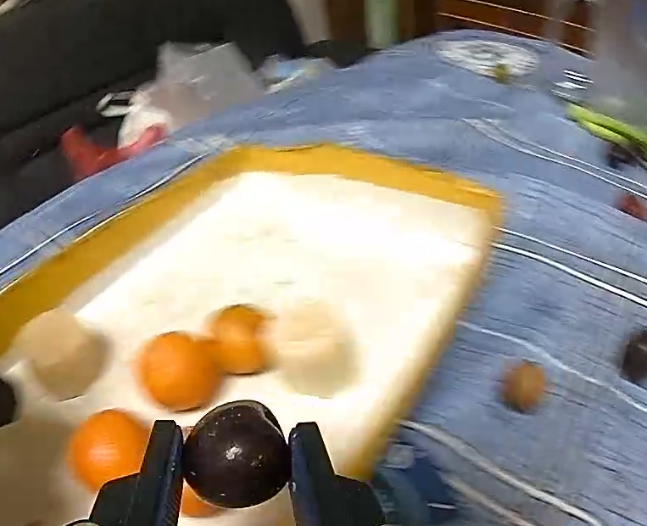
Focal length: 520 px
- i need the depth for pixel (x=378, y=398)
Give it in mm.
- Around 224 mm.
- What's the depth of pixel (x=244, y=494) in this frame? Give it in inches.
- Maybe 4.2 in.
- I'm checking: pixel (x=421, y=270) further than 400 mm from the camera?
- nope
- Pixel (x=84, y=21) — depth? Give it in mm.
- It's roughly 949 mm from the lens.
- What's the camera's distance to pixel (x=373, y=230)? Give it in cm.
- The depth is 32.0 cm.
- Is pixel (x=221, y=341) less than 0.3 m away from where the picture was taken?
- yep
